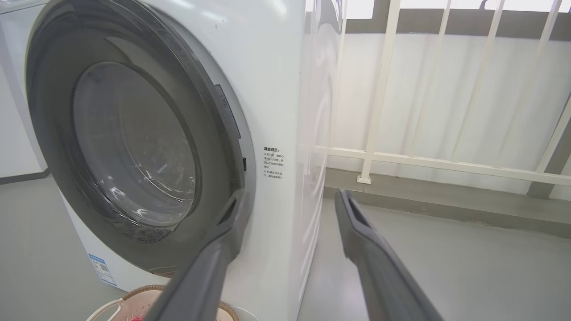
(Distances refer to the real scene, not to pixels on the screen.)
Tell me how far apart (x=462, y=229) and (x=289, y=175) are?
0.999 m

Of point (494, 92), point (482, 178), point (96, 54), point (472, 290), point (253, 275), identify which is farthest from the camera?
point (482, 178)

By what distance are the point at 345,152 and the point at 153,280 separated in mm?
881

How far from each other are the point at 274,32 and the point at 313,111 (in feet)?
0.431

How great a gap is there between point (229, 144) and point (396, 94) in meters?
0.973

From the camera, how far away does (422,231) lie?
0.893 metres

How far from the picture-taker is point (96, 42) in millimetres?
289

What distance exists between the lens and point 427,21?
0.863 metres

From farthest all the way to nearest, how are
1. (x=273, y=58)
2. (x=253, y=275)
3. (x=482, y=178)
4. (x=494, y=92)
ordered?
1. (x=482, y=178)
2. (x=494, y=92)
3. (x=253, y=275)
4. (x=273, y=58)

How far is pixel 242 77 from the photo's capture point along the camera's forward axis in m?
0.274

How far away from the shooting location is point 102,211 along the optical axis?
1.417 feet

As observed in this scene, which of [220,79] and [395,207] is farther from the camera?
[395,207]

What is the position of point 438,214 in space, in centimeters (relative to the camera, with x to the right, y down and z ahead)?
(74.4, 26.9, 101.7)

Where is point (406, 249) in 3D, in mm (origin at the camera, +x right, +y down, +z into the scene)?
(462, 342, 795)

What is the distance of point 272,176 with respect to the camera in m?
0.309

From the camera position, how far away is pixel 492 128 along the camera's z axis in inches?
36.57

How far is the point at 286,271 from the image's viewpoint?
363 millimetres

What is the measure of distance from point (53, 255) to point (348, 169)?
4.143 ft

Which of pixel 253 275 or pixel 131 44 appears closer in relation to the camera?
pixel 131 44

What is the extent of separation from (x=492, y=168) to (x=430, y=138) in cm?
29.9

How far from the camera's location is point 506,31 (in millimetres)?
799

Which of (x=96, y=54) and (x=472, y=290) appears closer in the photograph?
(x=96, y=54)

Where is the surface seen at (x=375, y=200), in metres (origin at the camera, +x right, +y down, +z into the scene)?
(0.458, 0.208, 1.062)
